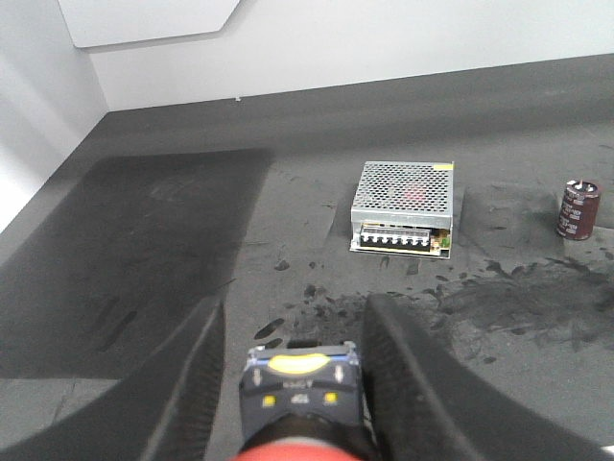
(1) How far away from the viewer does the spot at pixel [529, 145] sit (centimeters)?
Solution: 63.2 cm
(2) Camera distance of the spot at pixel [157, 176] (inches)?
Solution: 26.9 in
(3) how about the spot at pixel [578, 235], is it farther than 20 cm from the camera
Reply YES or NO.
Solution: YES
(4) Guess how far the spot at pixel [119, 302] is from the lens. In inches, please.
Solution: 18.2 in
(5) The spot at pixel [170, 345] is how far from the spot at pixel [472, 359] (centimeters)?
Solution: 32.3 cm
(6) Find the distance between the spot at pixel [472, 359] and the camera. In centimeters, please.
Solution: 36.1 cm
